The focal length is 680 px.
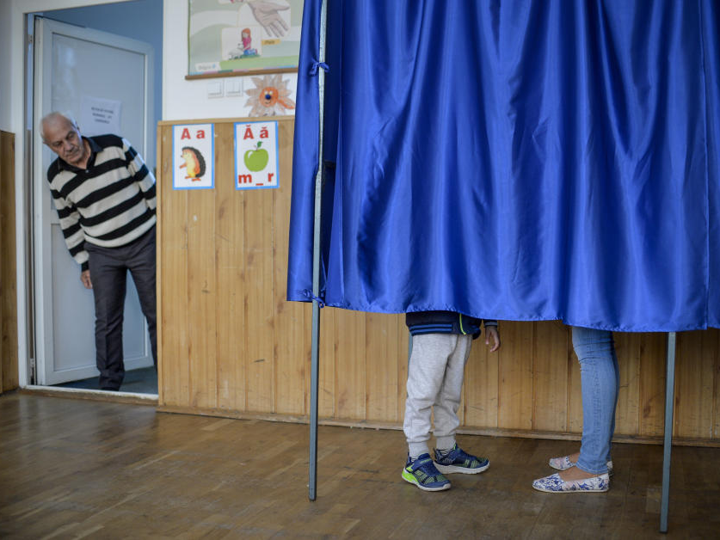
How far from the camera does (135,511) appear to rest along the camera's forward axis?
1970mm

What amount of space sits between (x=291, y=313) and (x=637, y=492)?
1.57m

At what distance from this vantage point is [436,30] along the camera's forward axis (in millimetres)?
2000

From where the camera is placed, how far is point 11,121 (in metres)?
3.63

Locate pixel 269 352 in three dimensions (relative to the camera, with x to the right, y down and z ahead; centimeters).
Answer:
(-40, 37, 305)

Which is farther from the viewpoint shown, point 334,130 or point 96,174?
point 96,174

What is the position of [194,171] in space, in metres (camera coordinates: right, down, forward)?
(-0.76, -0.45, 3.13)

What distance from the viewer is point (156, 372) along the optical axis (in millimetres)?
4459

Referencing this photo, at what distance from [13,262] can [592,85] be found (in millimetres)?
3072

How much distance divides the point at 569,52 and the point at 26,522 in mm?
1994

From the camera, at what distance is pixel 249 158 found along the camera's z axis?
119 inches

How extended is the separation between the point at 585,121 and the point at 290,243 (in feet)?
3.05

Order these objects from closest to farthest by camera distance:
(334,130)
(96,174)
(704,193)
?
(704,193)
(334,130)
(96,174)

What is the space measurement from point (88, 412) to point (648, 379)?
2.47 m

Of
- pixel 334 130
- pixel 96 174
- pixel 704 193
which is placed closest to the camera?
pixel 704 193

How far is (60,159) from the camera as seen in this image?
3.57 m

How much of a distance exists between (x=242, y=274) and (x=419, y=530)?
160 centimetres

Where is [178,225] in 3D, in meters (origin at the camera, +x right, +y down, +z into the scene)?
(-0.84, -0.21, 3.18)

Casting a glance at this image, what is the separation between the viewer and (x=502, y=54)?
1935 mm

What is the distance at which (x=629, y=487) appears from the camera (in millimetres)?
2113

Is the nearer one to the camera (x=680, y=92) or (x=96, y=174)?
(x=680, y=92)

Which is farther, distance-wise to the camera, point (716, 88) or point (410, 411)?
point (410, 411)

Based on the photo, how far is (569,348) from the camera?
8.74ft
